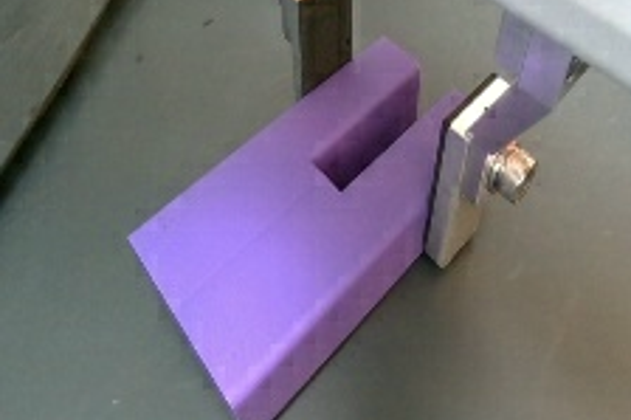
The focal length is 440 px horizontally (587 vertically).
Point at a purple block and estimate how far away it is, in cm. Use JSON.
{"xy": [280, 252], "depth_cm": 12.7}
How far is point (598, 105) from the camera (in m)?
0.173
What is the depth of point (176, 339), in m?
0.131
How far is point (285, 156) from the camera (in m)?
0.144
